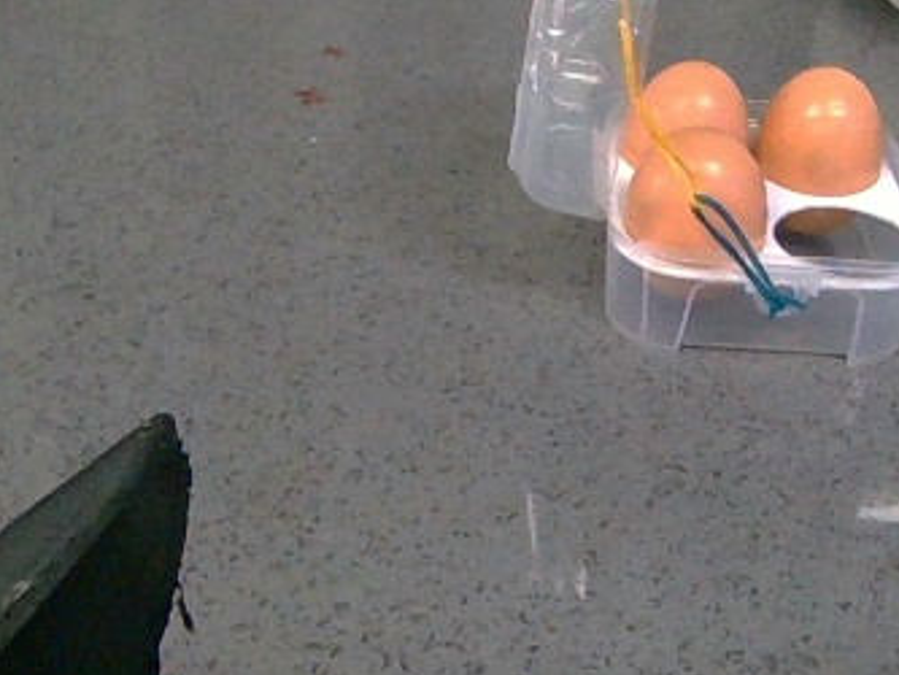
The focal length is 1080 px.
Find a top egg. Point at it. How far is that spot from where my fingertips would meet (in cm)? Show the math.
Where the fingertips would meet: at (624, 456), depth ≈ 10.2 cm
Top egg: at (822, 133), depth ≈ 33.7 cm
Ahead = object depth - fingertip depth = 33.7 - 10.2 = 23.5 cm
Right of the fingertips ≈ 8.3 cm
Down from the fingertips ≈ -5.1 cm
Straight-line distance = √(ahead² + right² + down²) = √(23.5² + 8.3² + (-5.1)²) = 25.4 cm
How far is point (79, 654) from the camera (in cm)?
8.0
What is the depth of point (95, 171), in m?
0.399
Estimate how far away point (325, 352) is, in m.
0.317
